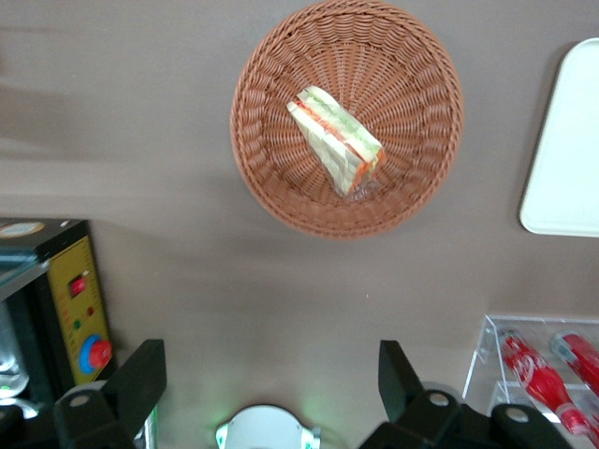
alignment offset from the gripper axis to the basket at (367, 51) = 98mm to the right, 228mm up.
remaining stroke from the jaw tips to the basket = 345mm.
